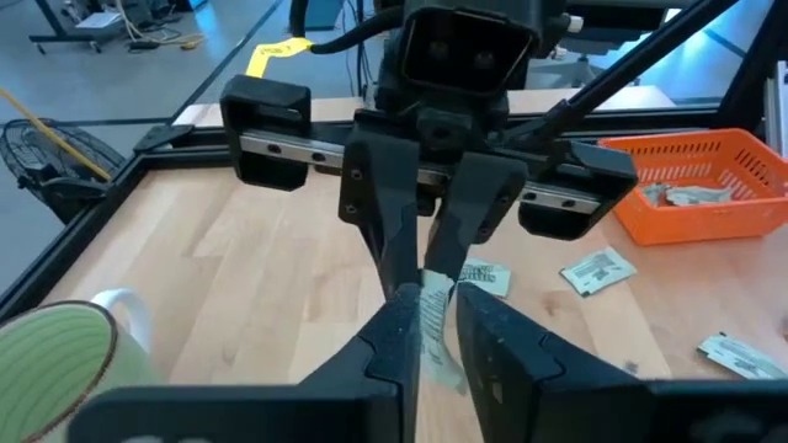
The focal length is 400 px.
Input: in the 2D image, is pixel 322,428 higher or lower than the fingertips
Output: Lower
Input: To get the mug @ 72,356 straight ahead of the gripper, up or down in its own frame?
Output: Down
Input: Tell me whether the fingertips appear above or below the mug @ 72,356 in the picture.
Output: Above
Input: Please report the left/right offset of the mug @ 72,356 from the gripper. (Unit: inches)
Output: Left: 8.3 inches
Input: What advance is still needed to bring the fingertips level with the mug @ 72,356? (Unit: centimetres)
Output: Roughly 10.2 centimetres
